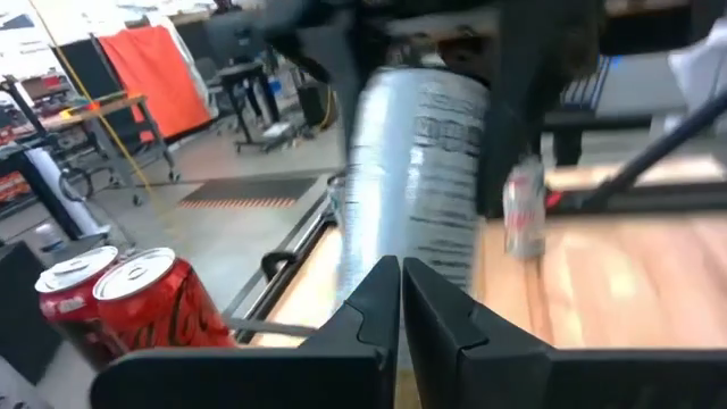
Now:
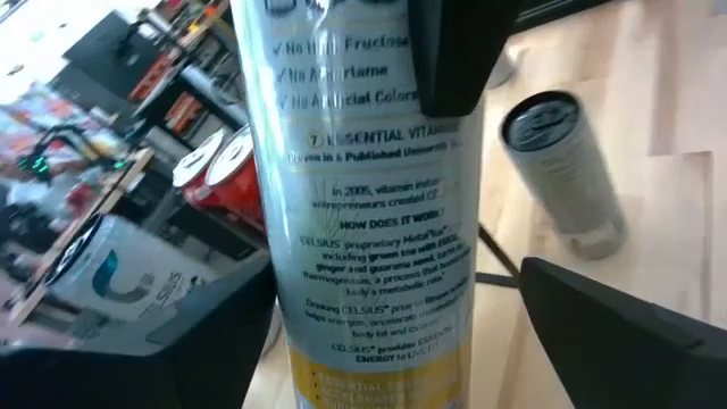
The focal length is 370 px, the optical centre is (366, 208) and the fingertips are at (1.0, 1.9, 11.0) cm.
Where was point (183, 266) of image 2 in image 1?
[9, 388]
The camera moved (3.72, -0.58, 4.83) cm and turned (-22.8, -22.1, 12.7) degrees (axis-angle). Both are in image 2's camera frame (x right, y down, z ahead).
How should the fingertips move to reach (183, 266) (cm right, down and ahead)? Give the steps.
In image 1: (9, 388)
Lens distortion: small
Without the rotation = (9, 388) rotated by (22.8, 22.1, -12.7) degrees = (257, 248)
Disparity in x = 257 - 183 = 74 px
Pixels from centre = 257 - 366 = -109 px
Depth = (focal length * move right - pixels from centre * move ahead) / disparity = (370 * 3.72 - (-109) * 4.83) / 74 = (1376.4 - (-526.47)) / 74 = 1902.87 / 74 = 25.7 cm
Right of the camera = (x - centre x) * depth / focal length = (183 - 366) * 25.7 / 370 = -12.7 cm
Down from the camera = (y - centre y) * depth / focal length = (266 - 208) * 25.7 / 370 = 4.0 cm
Offset = (right, down, depth) - fingertips = (-12.7, 4.0, 25.7) - (1.0, 1.9, 11.0) = (-13.7, 2.1, 14.7) cm
Between the fingers? no
